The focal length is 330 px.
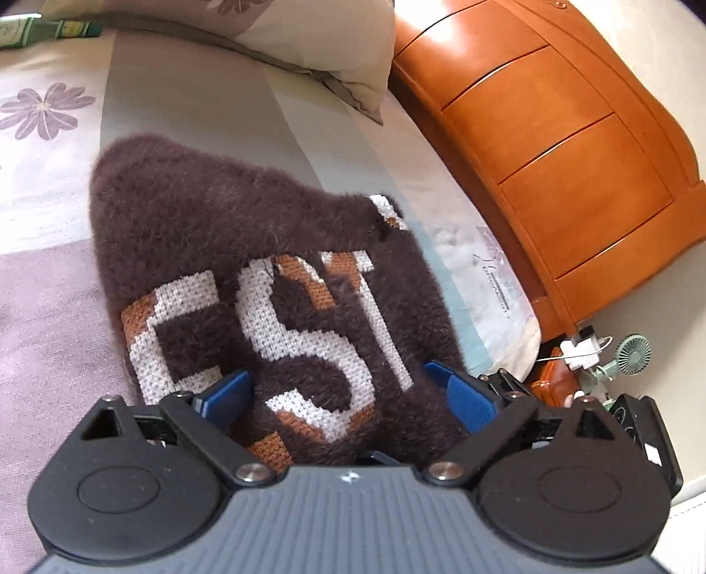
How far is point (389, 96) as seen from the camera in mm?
741

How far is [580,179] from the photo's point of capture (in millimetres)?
558

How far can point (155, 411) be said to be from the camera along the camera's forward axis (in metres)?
0.085

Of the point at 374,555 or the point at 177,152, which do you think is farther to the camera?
the point at 177,152

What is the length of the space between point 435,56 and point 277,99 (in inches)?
23.92

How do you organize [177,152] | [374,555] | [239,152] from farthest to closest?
[239,152], [177,152], [374,555]

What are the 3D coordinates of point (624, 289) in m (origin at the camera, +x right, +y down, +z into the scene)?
(0.600, -0.020, 0.531)

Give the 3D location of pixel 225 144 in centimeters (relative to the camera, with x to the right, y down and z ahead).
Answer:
(-13.0, -15.8, 29.0)

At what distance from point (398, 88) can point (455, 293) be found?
2.216ft

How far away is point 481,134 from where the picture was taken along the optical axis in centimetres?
68.9

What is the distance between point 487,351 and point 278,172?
36.4 centimetres

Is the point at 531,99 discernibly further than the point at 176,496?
Yes

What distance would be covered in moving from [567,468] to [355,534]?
0.153 ft

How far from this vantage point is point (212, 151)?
276 mm

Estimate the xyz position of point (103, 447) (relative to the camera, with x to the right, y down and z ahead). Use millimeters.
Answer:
(-59, 35, 54)

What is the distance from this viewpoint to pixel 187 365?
0.135 meters

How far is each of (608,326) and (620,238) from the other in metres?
0.234

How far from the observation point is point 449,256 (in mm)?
484

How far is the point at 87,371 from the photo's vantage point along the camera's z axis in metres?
0.150

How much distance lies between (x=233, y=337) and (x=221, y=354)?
0.036 feet

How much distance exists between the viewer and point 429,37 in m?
0.695

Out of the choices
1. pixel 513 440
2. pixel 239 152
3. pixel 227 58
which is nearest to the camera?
pixel 513 440

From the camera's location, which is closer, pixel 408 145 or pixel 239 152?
pixel 239 152
